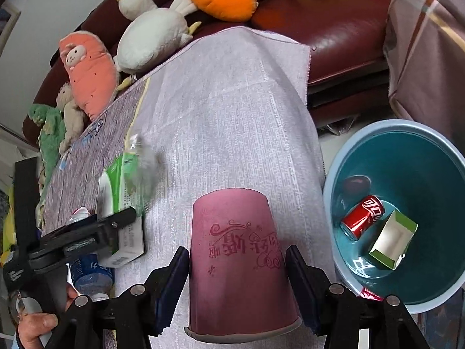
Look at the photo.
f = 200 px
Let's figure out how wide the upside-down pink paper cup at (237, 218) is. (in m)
I'd estimate 0.051 m.
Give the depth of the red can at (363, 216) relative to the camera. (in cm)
34.9 cm.
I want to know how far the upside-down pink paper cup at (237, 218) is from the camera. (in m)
The upside-down pink paper cup at (237, 218) sits about 0.106 m away.
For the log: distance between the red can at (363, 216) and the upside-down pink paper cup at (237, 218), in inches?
13.8 in or so.
